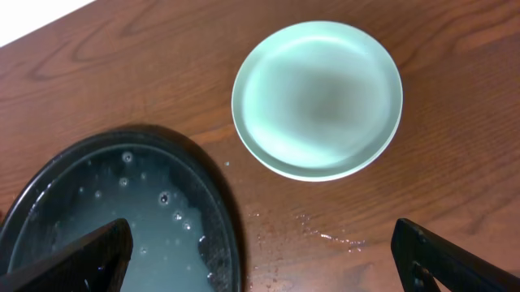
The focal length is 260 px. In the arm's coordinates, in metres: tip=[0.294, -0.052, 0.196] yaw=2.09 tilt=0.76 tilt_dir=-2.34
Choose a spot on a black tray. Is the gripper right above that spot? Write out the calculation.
Black tray: pixel (217, 223)
Going straight down, the gripper lands at: (306, 230)
Error right in the picture ≈ -0.100 m
Error up in the picture ≈ 0.006 m
Picture right, in the arm's axes = (cos(yaw), sin(yaw)) = (cos(2.09), sin(2.09)) = (-0.496, 0.868)
Picture up, in the arm's axes = (-sin(yaw), cos(yaw)) = (-0.868, -0.496)
Move = error right · picture right + error up · picture up = -0.100 · (-0.496, 0.868) + 0.006 · (-0.868, -0.496) = (0.044, -0.090) m
Goal = tip + move = (0.294, -0.052) + (0.044, -0.090) = (0.338, -0.142) m
Length of the move = √(0.044² + (-0.090)²) = 0.100 m
Lined up (within 0.02 m)? 0.100 ≥ 0.02, so no
